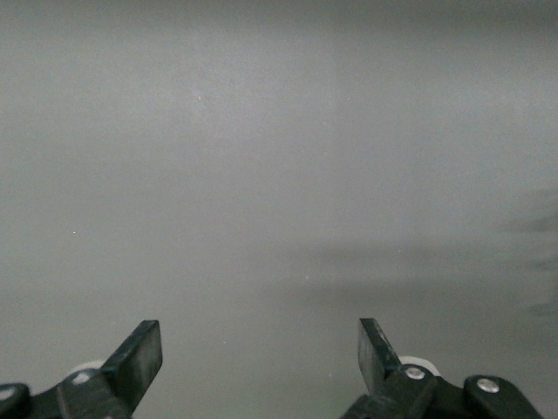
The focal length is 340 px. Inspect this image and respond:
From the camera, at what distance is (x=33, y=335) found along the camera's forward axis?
582mm

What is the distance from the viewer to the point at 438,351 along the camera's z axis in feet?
1.898

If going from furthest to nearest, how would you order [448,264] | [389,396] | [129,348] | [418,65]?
1. [448,264]
2. [418,65]
3. [129,348]
4. [389,396]

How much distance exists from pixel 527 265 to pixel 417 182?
0.770 ft

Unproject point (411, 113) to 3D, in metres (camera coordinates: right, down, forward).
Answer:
(0.199, -0.153, 0.518)

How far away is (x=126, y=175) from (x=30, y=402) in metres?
0.484

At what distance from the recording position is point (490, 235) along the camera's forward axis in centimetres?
54.6

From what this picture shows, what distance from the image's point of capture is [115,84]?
516 millimetres

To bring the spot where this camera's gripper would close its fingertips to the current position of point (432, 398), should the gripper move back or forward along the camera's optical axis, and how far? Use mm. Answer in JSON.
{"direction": "back", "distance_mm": 68}

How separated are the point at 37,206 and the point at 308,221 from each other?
44.1 cm

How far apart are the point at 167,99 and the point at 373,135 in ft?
1.059

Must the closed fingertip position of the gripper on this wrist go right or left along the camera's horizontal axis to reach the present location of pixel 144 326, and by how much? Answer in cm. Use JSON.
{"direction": "left", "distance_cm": 4.8}

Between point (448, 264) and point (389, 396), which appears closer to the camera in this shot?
point (389, 396)

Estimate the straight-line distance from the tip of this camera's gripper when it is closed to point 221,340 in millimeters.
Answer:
453

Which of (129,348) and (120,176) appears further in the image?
(120,176)

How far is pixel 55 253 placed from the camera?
0.559 meters

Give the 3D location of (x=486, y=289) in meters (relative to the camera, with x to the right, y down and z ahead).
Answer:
(0.343, 0.127, 0.560)

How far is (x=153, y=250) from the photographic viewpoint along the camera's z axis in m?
0.556

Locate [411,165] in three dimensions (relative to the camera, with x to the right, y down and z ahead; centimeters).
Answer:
(20.5, -7.5, 53.0)

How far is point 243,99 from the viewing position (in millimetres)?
518

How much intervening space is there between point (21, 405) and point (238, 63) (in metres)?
0.500

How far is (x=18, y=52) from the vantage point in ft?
1.674

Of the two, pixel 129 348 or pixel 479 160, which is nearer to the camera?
pixel 129 348

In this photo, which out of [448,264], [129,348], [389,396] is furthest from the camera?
[448,264]

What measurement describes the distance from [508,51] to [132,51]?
0.567 metres

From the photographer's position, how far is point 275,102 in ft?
1.698

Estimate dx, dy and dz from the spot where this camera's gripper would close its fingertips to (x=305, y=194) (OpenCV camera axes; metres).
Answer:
(0.048, -0.093, 0.375)
